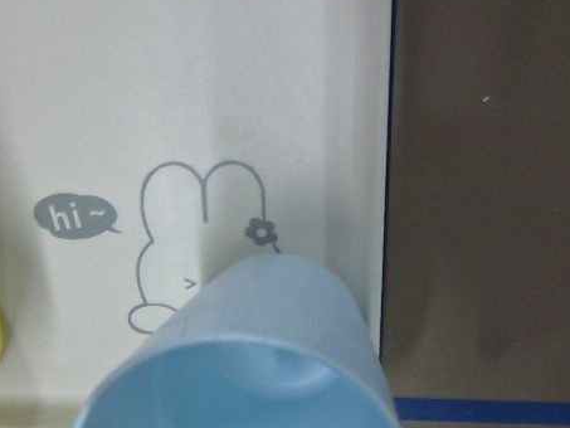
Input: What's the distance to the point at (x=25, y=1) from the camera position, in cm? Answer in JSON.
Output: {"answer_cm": 18.6}
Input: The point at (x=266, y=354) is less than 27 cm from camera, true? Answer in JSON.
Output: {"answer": true}
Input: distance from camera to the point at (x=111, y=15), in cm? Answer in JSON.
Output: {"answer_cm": 18.5}
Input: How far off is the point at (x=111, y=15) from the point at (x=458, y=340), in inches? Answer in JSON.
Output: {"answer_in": 6.2}
